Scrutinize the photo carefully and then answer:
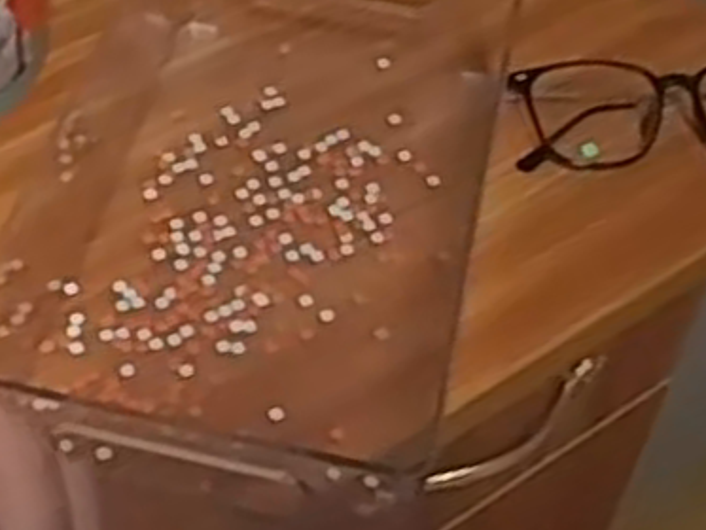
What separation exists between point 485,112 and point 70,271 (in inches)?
7.47

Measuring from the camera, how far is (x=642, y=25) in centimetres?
64.1

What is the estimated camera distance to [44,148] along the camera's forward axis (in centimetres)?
55.0

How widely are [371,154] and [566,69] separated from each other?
0.327 feet

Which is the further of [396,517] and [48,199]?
[48,199]

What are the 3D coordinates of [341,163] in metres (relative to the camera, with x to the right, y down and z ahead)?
(-0.005, -0.041, 0.561)

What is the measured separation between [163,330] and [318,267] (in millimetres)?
66

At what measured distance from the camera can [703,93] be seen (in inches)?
22.97

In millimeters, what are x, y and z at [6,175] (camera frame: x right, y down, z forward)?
(-138, -36, 544)

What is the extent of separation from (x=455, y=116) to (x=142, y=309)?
164 millimetres

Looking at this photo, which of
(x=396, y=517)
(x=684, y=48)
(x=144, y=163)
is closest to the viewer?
(x=396, y=517)

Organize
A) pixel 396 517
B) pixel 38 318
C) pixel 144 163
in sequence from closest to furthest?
pixel 396 517, pixel 38 318, pixel 144 163

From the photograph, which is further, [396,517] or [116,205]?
[116,205]

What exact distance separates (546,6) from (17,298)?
0.31 metres

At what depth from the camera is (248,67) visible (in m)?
0.60

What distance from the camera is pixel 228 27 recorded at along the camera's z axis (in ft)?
2.02

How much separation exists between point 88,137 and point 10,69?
0.04 metres

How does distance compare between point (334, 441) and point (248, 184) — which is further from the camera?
point (248, 184)

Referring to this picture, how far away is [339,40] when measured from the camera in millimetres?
610

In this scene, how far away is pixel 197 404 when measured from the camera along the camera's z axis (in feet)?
1.59

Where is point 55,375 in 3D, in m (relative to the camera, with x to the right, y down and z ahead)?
(-0.106, 0.039, 0.488)

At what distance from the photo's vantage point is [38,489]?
0.36 m

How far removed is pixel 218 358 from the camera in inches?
19.56
